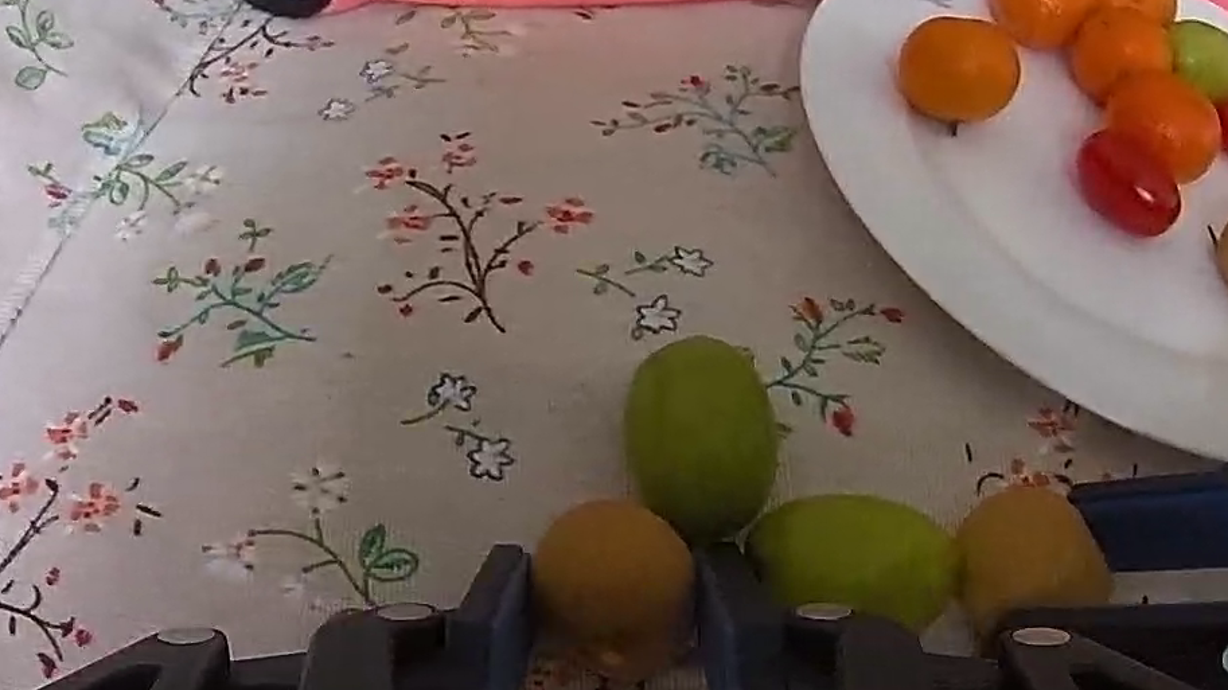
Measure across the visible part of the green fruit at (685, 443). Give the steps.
Actual size ≈ 2.6 cm
Edges: (629, 460), (774, 418)
Size in the image = √((774 − 629)² + (460 − 418)²) = 151 px
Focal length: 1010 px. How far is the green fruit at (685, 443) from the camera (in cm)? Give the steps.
Depth = focal length × actual size ÷ size in the image = 1010 × 2.6 ÷ 151 = 17.4 cm
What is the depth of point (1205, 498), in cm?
14.8
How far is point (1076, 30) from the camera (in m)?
0.27
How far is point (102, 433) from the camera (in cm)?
18.4
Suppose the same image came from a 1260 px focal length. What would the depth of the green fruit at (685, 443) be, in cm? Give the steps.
Depth = focal length × actual size ÷ size in the image = 1260 × 2.6 ÷ 151 = 21.7 cm
